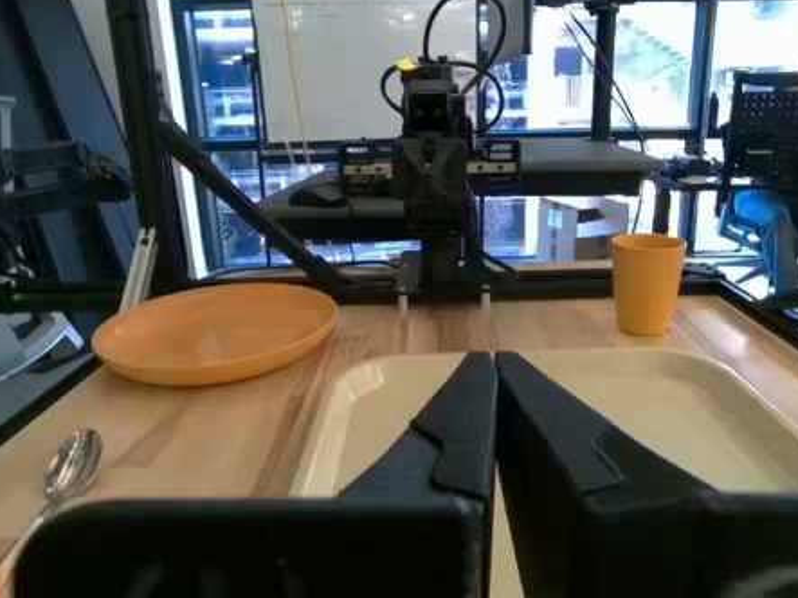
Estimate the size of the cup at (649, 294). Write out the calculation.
Physical size ≈ 11.9 cm
Edge pixels: (649, 235), (649, 335)
Size in pixels = 335 - 235 = 100 px
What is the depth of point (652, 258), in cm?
62.5
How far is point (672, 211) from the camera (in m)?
3.135
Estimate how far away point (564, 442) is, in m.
0.070
